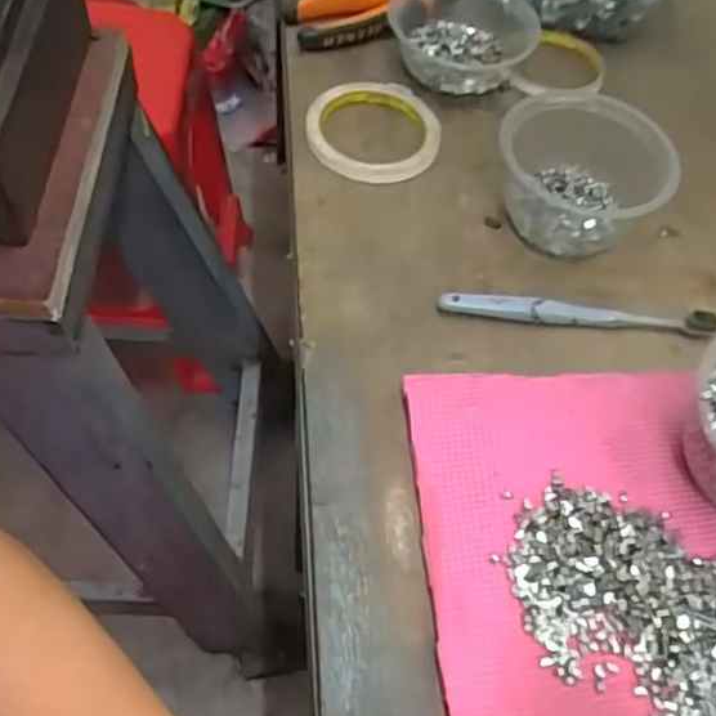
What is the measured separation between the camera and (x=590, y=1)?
61.8cm

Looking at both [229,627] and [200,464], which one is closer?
[229,627]

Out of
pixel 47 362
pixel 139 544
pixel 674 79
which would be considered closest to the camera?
pixel 47 362

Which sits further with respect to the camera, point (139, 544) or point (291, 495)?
point (291, 495)

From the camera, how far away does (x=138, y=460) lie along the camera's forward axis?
66.6 centimetres

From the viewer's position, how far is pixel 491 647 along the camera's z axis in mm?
352

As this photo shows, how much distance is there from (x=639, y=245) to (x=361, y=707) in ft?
1.171

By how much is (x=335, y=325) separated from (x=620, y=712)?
0.272 metres

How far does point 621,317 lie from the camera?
0.474m

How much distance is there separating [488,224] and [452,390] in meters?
0.149

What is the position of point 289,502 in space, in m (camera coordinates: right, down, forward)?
(-0.106, 0.225, 1.130)

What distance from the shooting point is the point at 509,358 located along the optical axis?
0.467 metres

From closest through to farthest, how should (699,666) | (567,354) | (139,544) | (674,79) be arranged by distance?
(699,666) → (567,354) → (674,79) → (139,544)

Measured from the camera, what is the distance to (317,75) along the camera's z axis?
0.585 meters

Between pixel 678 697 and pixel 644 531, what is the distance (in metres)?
0.083

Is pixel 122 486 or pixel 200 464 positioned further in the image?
pixel 200 464

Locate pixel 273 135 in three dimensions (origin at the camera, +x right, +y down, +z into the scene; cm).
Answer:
(-16.6, -43.7, 151.2)

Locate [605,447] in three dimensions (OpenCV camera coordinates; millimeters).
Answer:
(142, 52, 418)

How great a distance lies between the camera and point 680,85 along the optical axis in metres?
0.636

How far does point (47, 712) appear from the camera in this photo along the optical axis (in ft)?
0.990

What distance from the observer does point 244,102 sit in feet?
5.168

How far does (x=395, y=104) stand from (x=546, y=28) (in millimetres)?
165

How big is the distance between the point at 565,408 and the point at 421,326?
107mm
